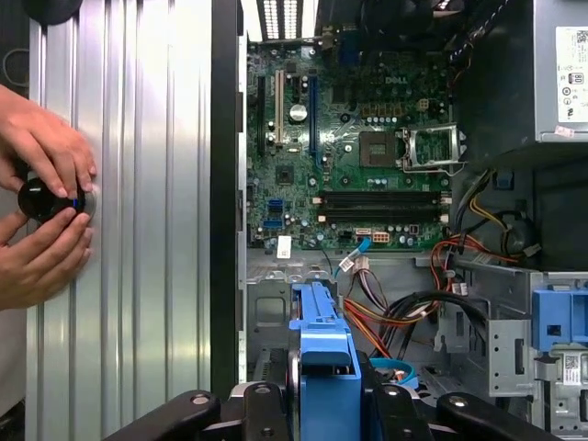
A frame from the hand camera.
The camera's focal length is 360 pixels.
Estimate the distance between the camera and the surface at x=147, y=399. (in centimetres) Answer in JSON. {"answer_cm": 44.4}
Which is closer: the blue-railed disk seen at x=322, y=364, the surface at x=201, y=374? Answer in JSON. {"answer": "blue-railed disk seen at x=322, y=364"}
Estimate the distance between the camera and the surface at x=372, y=50. (in centimetres) Answer in JSON. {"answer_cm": 38.9}
